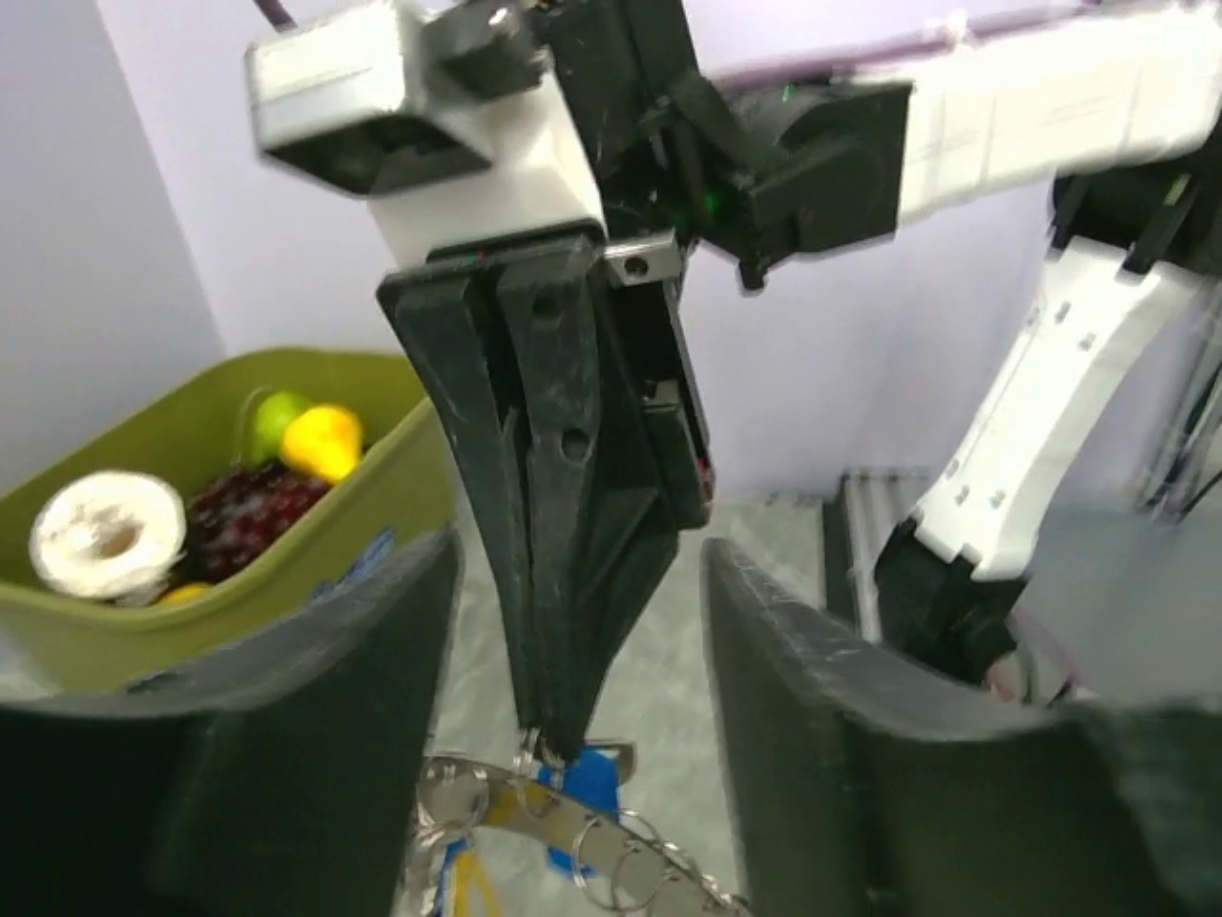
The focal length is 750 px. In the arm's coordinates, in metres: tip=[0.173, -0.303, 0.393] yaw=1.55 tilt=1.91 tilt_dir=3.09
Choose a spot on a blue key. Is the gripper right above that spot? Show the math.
Blue key: pixel (589, 780)
Spot straight below the gripper: (616, 804)
Gap right in the picture ≈ -0.007 m
Gap up in the picture ≈ 0.003 m
Picture right, in the arm's axes = (cos(yaw), sin(yaw)) = (cos(1.55), sin(1.55)) = (0.021, 1.000)
Picture up, in the arm's axes = (-sin(yaw), cos(yaw)) = (-1.000, 0.021)
Move = gap right * picture right + gap up * picture up = -0.007 * (0.021, 1.000) + 0.003 * (-1.000, 0.021) = (-0.003, -0.007) m
Goal = tip + move = (0.173, -0.303) + (-0.003, -0.007) = (0.170, -0.310) m
Length of the move = sqrt((-0.003)^2 + (-0.007)^2) = 0.008 m
Lined up (within 0.02 m)? 0.008 < 0.02, so yes
